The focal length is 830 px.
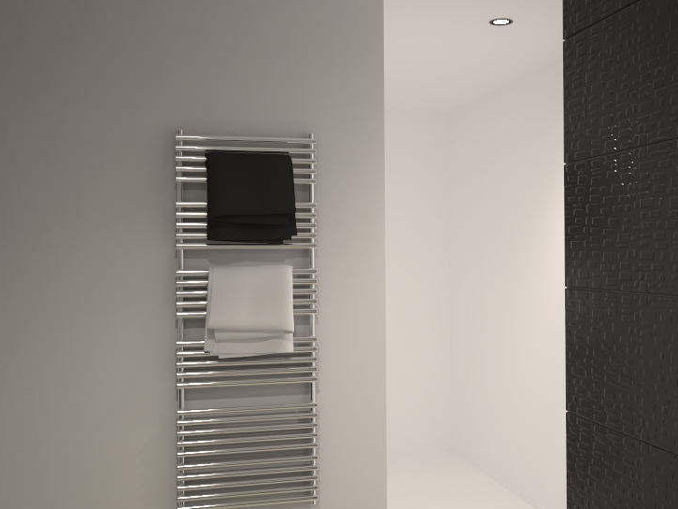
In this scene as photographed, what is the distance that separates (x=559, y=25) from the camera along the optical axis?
3762 millimetres

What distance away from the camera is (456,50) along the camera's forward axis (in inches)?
168

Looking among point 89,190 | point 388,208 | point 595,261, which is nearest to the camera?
point 595,261

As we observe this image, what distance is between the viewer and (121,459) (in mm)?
2787

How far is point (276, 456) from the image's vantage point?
289 cm

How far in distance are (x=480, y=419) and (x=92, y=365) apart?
3.40 meters

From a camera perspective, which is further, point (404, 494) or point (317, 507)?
point (404, 494)

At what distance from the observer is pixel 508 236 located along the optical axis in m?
5.09

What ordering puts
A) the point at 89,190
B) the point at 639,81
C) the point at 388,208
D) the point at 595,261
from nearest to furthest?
the point at 639,81 < the point at 595,261 < the point at 89,190 < the point at 388,208

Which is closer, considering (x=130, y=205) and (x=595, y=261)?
(x=595, y=261)

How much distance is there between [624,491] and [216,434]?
159 cm

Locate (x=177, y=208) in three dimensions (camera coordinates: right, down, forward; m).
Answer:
(-0.54, -0.15, 2.80)

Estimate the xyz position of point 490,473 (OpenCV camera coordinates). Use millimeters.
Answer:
(998, 1444, 5406)

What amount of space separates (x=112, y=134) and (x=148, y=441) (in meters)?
1.02

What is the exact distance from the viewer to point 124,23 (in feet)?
9.14

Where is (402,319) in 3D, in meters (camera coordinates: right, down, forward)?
(0.47, 0.48, 6.10)

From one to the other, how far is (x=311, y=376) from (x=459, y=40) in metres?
2.01

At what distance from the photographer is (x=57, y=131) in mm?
2745

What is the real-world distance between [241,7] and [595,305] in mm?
1735

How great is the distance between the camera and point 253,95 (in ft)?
9.42

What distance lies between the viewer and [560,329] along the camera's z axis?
441 cm

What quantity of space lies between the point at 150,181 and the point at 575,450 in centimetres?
167

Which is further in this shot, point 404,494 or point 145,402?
point 404,494
